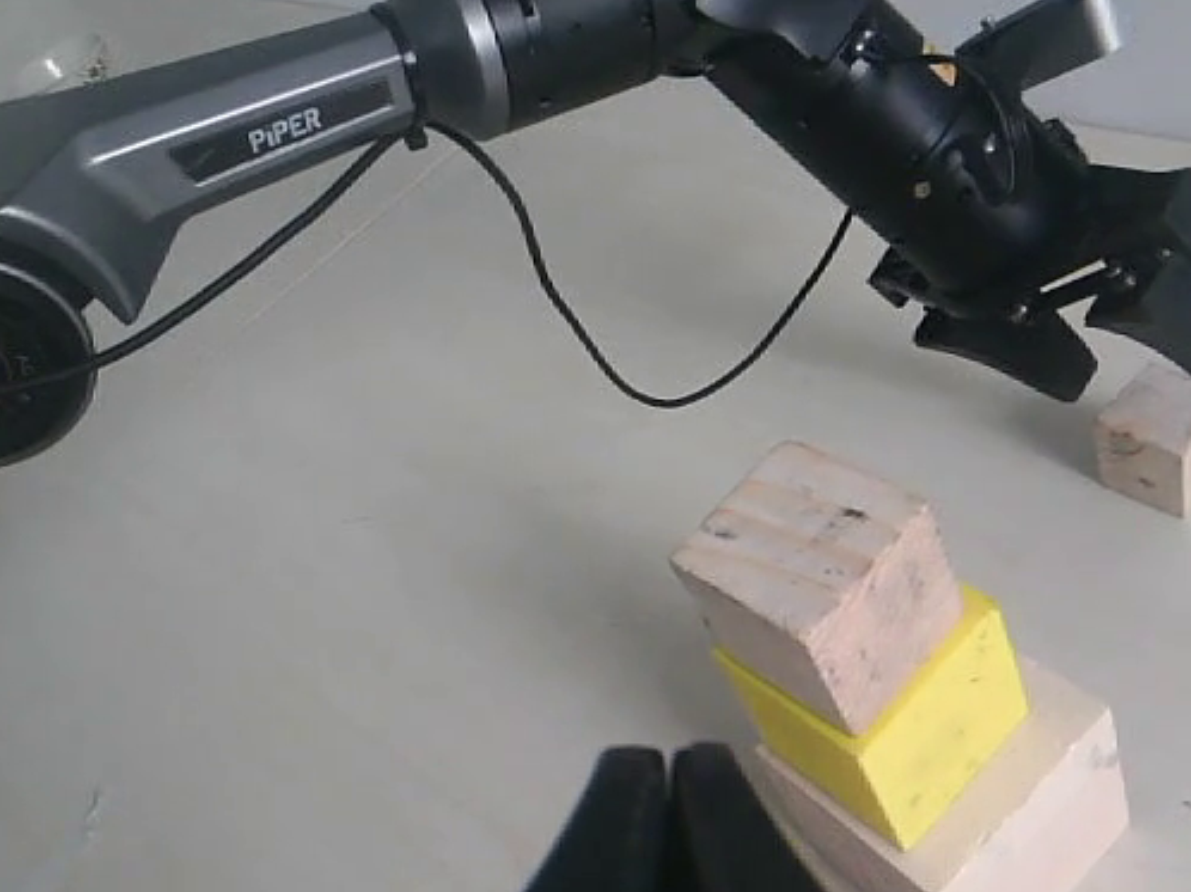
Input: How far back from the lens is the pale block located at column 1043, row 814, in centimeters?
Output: The distance between the lens and the pale block located at column 1043, row 814 is 36 centimetres.
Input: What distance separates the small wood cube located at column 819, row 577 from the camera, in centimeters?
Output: The image puts the small wood cube located at column 819, row 577 at a depth of 29 centimetres.
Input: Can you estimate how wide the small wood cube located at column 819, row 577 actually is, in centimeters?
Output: The width across the small wood cube located at column 819, row 577 works out to 7 centimetres.
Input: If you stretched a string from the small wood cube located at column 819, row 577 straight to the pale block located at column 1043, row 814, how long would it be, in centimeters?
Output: Measured point to point, the small wood cube located at column 819, row 577 and the pale block located at column 1043, row 814 are 13 centimetres apart.
